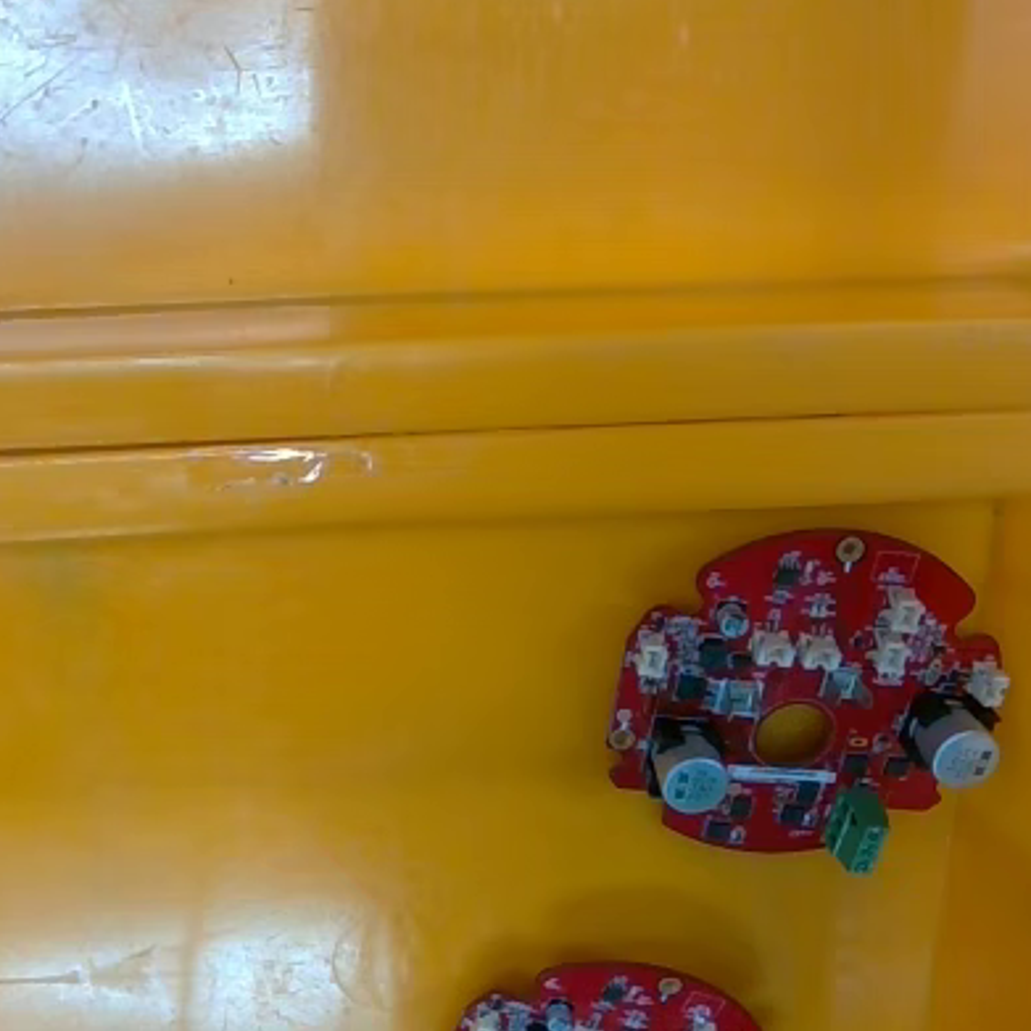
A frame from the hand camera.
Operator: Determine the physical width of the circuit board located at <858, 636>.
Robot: 8.5 cm.
